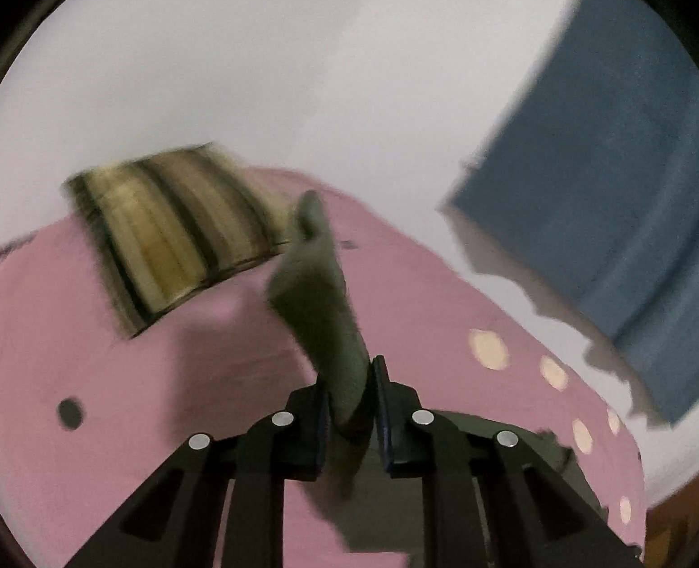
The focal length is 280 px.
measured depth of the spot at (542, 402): 18.1 inches.
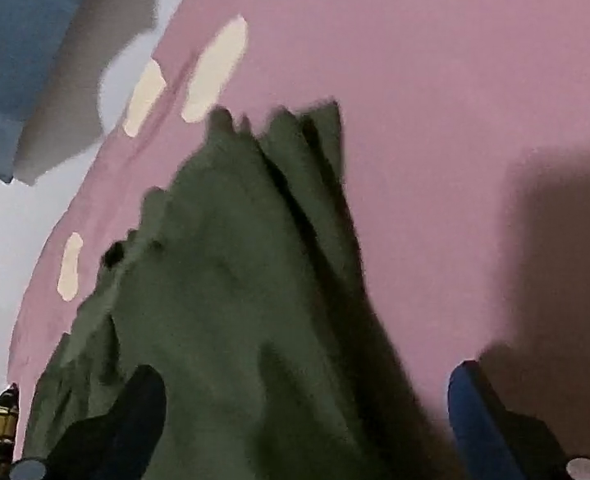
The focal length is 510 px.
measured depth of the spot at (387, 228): 6.8 inches.
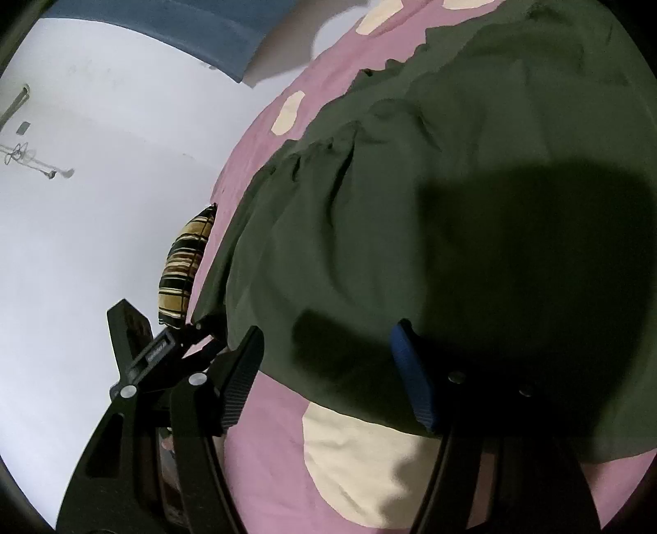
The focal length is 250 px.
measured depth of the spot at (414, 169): 4.6 inches.
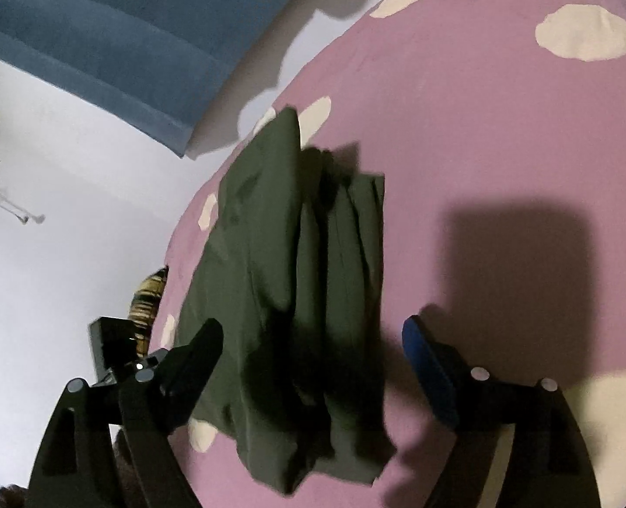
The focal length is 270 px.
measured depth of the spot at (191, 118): 25.8 inches.
